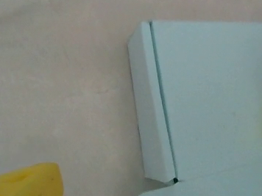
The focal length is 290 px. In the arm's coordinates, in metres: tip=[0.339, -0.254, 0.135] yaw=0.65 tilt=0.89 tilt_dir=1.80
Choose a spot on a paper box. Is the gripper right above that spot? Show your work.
Paper box: pixel (230, 93)
Where the gripper would land: (94, 174)
Offset right in the image ≈ 0.079 m
Offset up in the image ≈ 0.051 m
Image right, in the arm's axes = (cos(yaw), sin(yaw)) = (cos(0.65), sin(0.65)) = (0.796, 0.605)
Image up, in the arm's axes = (-sin(yaw), cos(yaw)) = (-0.605, 0.796)
Move = offset right · image right + offset up · image up = 0.079 · (0.796, 0.605) + 0.051 · (-0.605, 0.796) = (0.032, 0.088) m
Target = tip + move = (0.339, -0.254) + (0.032, 0.088) = (0.371, -0.166) m
Length of the move = √(0.032² + 0.088²) = 0.094 m
Lined up (within 0.02 m)? 0.094 ≥ 0.02, so no
